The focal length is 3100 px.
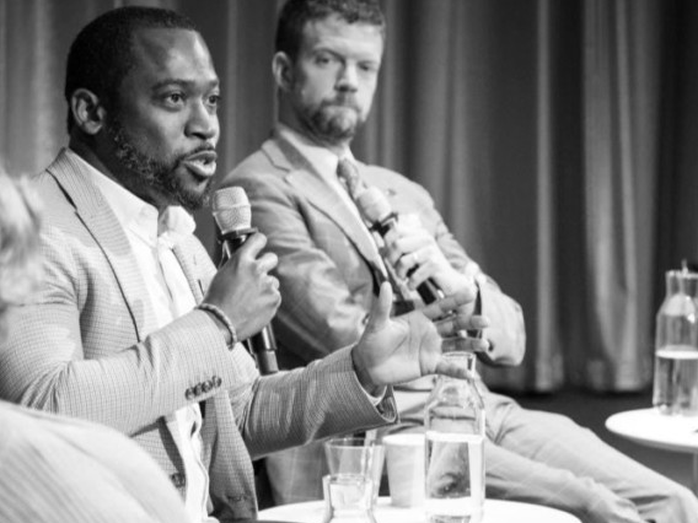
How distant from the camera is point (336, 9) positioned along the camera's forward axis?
6489mm

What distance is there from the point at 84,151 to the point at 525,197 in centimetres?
712

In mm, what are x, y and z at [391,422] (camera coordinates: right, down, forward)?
(64, 245, 4689)

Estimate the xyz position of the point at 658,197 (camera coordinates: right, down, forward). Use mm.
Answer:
(1178, -246, 11783)

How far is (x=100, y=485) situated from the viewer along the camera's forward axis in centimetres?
232

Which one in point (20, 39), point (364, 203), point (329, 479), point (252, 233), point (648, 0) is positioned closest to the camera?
point (329, 479)

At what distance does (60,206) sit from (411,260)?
4.39ft

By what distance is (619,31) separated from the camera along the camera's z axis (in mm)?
11372

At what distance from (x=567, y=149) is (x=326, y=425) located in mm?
7127

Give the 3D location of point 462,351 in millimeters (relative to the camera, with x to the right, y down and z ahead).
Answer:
(197, 157, 5363)

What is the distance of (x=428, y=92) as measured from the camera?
11.2 meters

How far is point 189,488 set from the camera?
421cm

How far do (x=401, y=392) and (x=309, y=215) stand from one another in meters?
0.45

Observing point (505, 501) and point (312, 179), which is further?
point (312, 179)

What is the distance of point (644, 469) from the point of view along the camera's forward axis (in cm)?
574

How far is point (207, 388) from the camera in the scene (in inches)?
158

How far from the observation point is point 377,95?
36.2 feet

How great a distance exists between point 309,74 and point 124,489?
13.6 feet

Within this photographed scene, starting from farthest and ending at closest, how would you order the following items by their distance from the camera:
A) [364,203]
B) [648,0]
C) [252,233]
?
1. [648,0]
2. [364,203]
3. [252,233]

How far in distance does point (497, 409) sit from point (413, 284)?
634mm

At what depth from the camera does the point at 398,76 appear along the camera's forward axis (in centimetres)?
1120

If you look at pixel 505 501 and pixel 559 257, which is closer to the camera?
pixel 505 501
